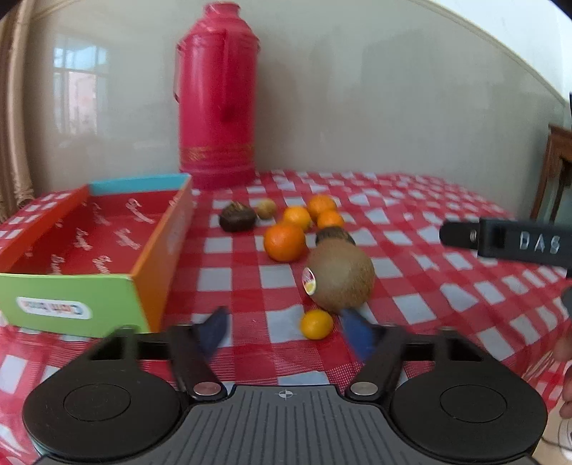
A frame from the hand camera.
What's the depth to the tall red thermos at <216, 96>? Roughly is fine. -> It's roughly 15 inches from the lens.
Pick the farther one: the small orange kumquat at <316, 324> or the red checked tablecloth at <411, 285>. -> The red checked tablecloth is further away.
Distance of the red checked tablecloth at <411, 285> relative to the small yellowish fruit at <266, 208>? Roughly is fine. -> Close to 8 inches.
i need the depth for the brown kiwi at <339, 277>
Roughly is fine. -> Maybe 7 inches.
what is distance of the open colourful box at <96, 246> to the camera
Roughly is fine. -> Close to 10 inches.
